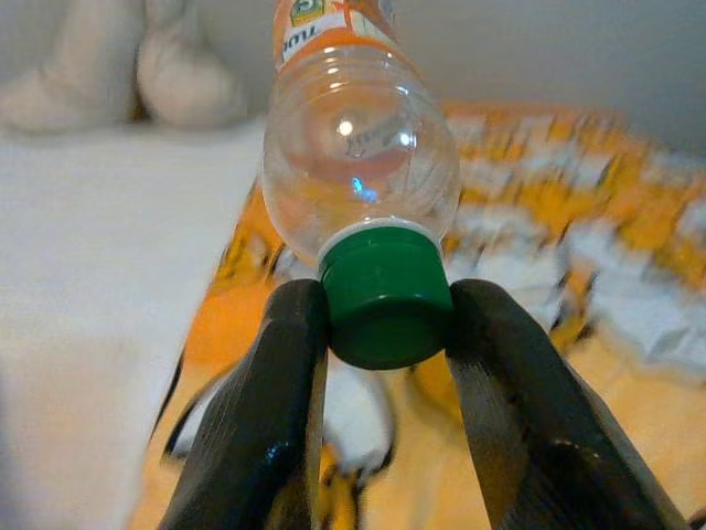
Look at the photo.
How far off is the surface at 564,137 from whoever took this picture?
955 mm

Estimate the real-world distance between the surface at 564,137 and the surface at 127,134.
915 mm

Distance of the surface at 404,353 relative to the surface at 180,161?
829 mm

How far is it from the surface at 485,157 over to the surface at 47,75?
851 mm

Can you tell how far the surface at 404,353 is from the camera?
95 mm

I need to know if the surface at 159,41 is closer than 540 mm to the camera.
nope

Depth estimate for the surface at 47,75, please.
859 mm

